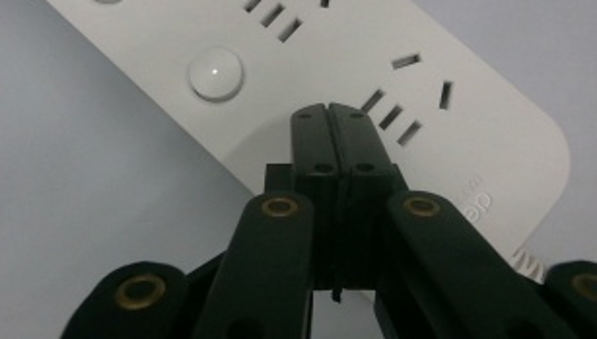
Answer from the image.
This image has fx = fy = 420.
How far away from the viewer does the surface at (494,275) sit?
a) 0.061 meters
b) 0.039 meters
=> a) 0.061 meters
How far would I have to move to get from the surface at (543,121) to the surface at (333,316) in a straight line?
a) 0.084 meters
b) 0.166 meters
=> a) 0.084 meters
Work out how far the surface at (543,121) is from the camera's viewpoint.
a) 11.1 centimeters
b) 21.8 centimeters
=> a) 11.1 centimeters
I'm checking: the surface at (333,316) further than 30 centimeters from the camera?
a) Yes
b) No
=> b) No
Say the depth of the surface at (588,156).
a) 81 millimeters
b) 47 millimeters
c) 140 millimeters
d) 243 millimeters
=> c) 140 millimeters
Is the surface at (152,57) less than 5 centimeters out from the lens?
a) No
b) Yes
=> a) No
